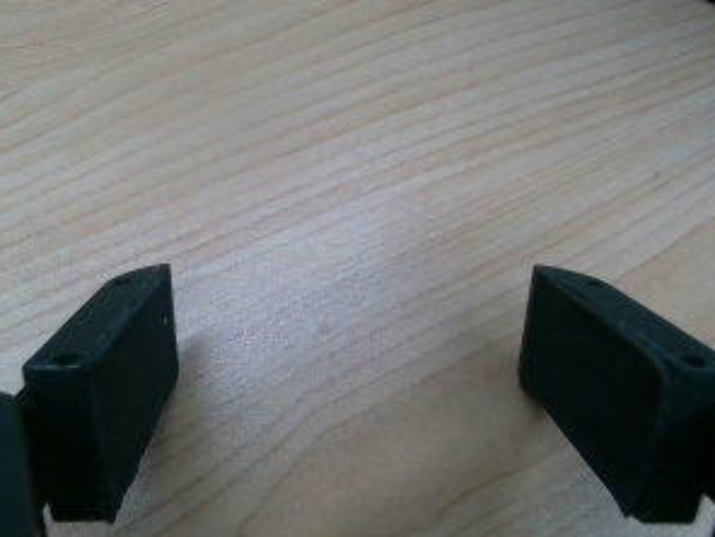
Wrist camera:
What's the distance to the surface at (310, 250) from the camera position (centimeters)?
14.8

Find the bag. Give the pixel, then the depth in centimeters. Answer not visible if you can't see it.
not visible

The surface at (585, 151) is how far from the camera (centimeters)?
18.5

